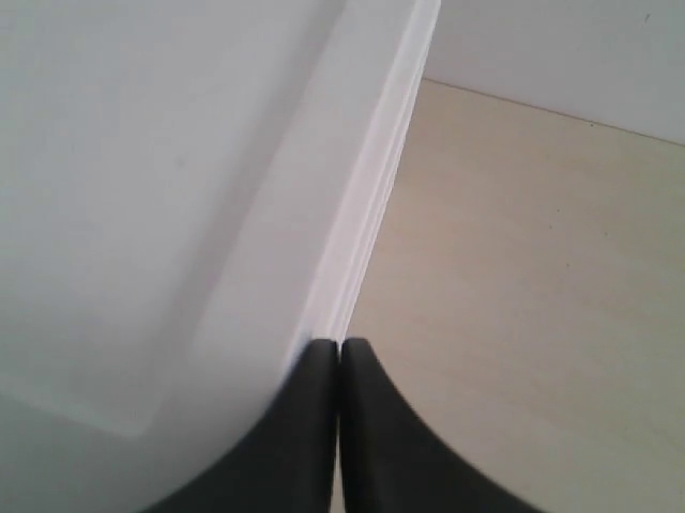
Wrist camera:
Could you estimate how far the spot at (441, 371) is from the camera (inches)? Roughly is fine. 13
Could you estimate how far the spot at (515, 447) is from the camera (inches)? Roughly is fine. 12
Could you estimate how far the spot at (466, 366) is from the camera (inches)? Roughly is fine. 13
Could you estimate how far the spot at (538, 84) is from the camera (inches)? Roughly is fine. 17
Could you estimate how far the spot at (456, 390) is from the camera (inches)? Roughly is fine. 13
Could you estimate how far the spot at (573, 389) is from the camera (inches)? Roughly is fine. 13
